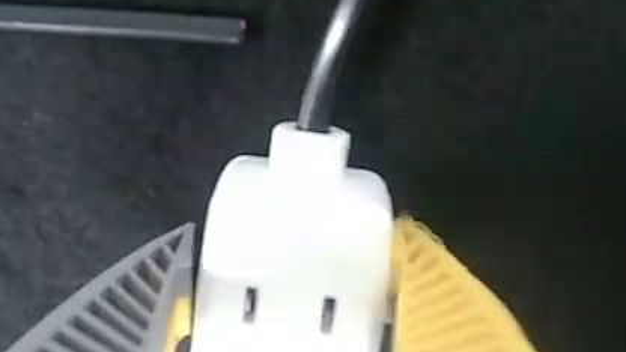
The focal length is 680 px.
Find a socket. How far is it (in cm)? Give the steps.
Location: (289, 345)
Edges: (197, 282), (389, 310)
Size in pixels = √((389 − 197)² + (310 − 282)²) = 194 px
Physical size ≈ 3.0 cm
Depth = focal length × physical size ÷ size in pixels = 680 × 3.0 ÷ 194 = 10.5 cm
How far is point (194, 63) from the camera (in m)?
0.119
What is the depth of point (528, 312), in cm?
12.2
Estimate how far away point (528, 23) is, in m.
0.110
